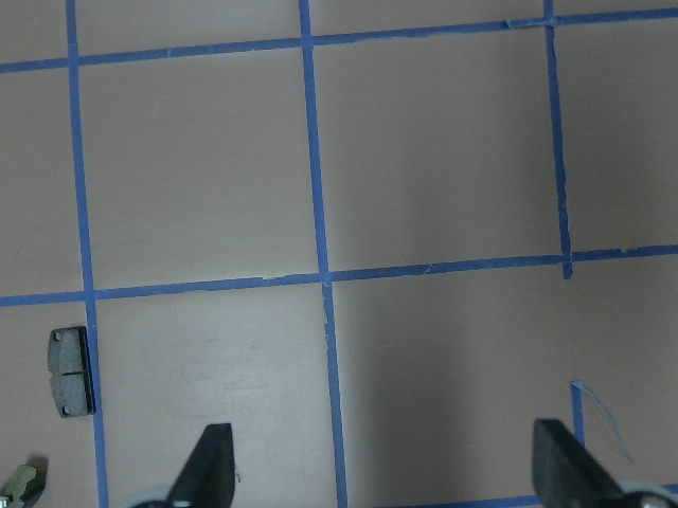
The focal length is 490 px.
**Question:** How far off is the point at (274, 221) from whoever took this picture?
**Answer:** 495 mm

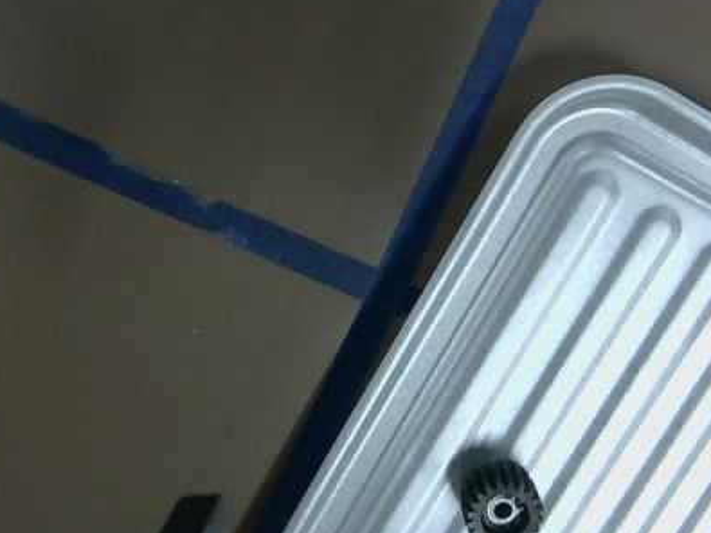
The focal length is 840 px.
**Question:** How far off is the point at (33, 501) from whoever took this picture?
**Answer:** 243 mm

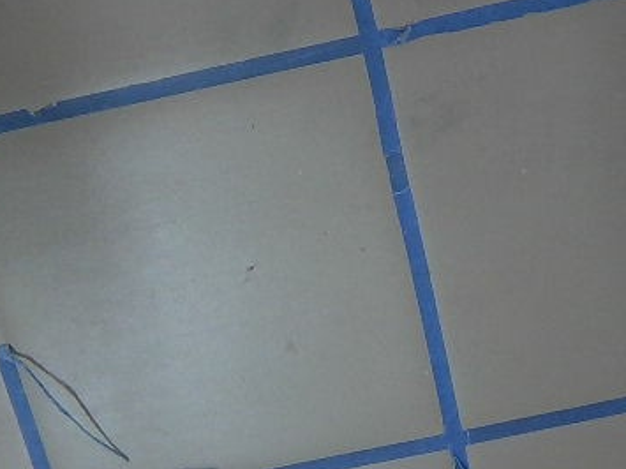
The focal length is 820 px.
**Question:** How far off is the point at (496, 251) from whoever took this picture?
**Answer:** 460 mm

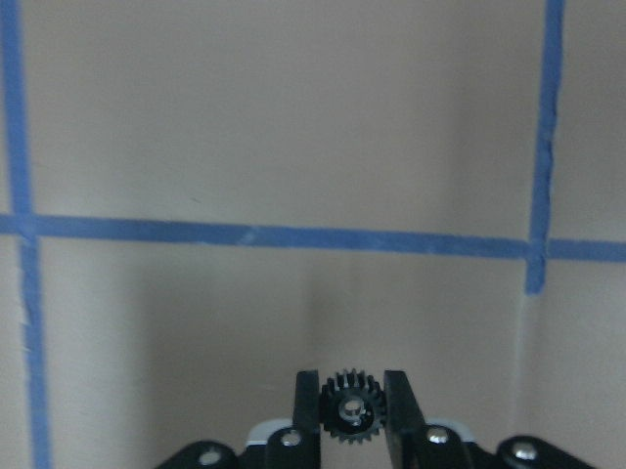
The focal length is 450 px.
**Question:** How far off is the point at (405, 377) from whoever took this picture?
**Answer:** 145 mm

